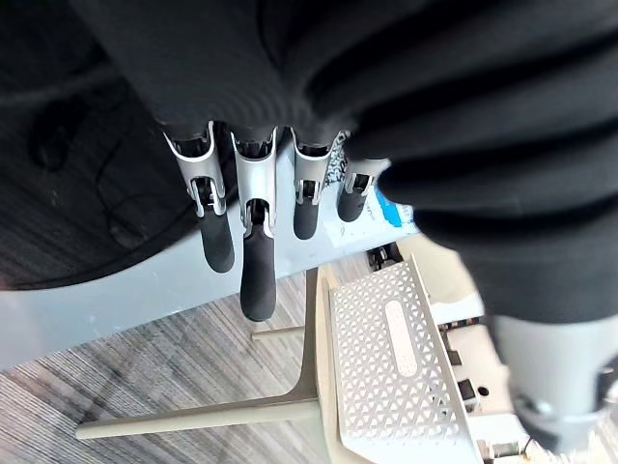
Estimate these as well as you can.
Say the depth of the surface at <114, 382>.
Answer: ~66.7 cm
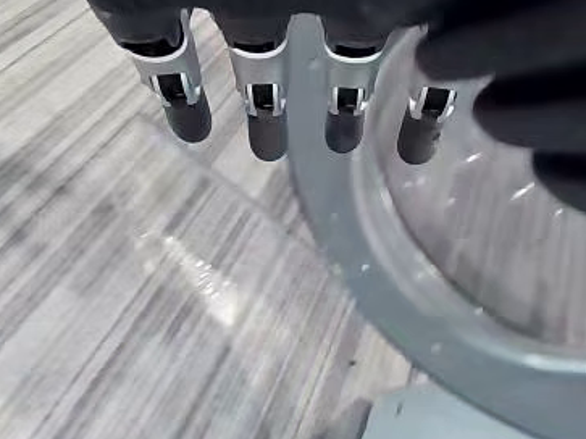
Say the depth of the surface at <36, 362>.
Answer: ~48.5 cm
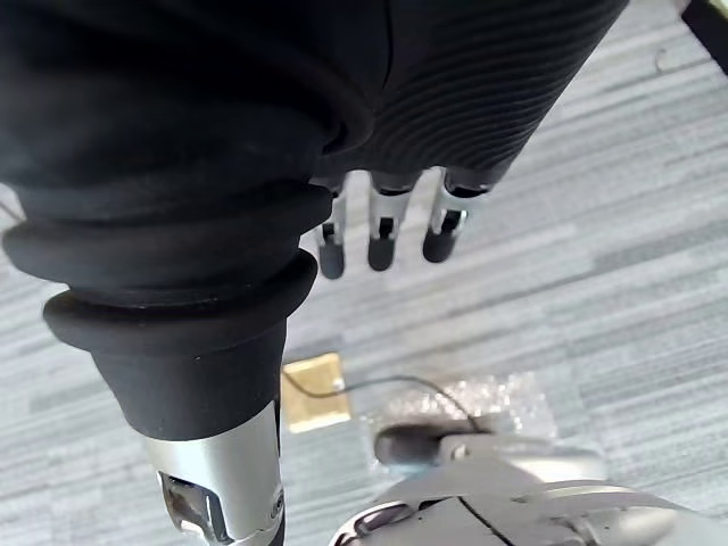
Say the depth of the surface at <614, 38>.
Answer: ~67.1 cm
